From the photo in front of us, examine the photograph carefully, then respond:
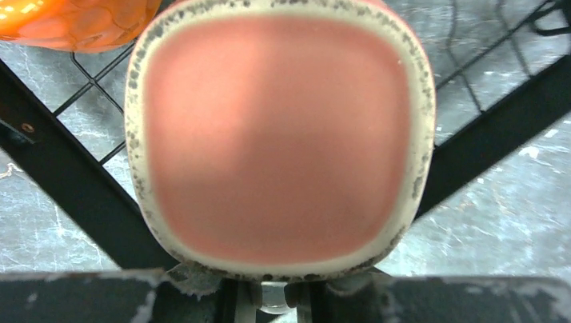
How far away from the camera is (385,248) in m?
0.072

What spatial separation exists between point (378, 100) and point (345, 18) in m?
0.016

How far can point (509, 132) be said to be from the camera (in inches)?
7.36

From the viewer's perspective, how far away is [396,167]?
0.068m

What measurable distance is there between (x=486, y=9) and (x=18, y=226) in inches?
13.76

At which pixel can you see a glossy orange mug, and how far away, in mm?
(72,9), 122 mm

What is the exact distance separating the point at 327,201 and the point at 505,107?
0.631 ft

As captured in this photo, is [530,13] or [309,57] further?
[530,13]

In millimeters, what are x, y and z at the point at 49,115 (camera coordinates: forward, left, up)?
(193, 134, 26)

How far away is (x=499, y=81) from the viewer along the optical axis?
23.7cm

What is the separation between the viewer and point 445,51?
22.9 centimetres

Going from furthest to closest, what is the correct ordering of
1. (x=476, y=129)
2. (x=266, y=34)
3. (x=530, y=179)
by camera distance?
(x=530, y=179) → (x=476, y=129) → (x=266, y=34)

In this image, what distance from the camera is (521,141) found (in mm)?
174

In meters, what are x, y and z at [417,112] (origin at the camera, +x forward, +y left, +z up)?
(0.066, -0.025, 0.009)

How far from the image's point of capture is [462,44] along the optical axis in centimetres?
22.9

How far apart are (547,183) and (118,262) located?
0.296 m

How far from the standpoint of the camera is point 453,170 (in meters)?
0.191

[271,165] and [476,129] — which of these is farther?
[476,129]
